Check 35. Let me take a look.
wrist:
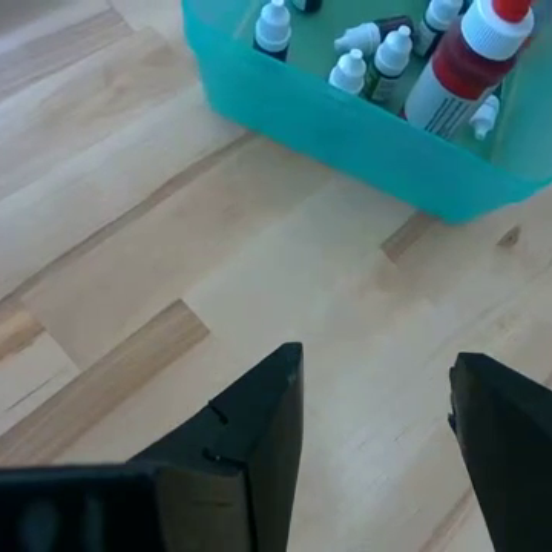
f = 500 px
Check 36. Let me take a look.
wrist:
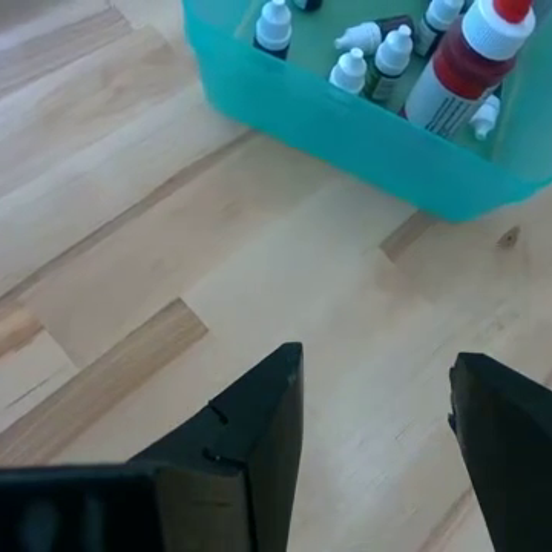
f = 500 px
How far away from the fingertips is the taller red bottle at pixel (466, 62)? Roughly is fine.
About 17 centimetres.
